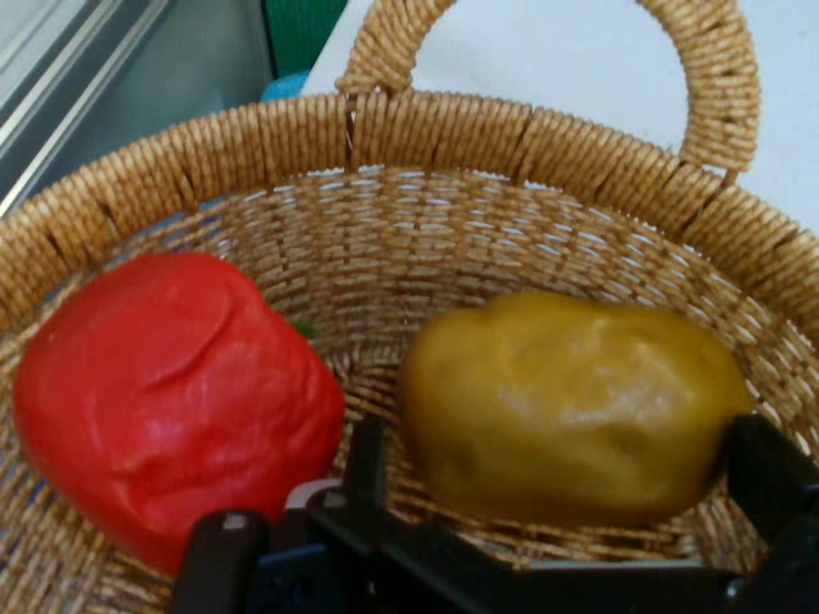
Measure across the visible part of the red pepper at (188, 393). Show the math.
Physical size ≈ 6.0 cm
Endpoints: (71, 501), (276, 314)
Apparent size = sqrt((276 - 71)^2 + (501 - 314)^2) = 277 px
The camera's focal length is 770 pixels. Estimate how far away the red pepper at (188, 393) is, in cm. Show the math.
Distance = focal length * physical size / apparent size = 770 * 6.0 / 277 = 16.7 cm
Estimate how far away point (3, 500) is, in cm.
20.5
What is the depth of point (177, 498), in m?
0.166
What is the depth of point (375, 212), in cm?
23.5
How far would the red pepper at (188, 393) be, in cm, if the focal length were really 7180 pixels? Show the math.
Distance = focal length * physical size / apparent size = 7180 * 6.0 / 277 = 155.5 cm
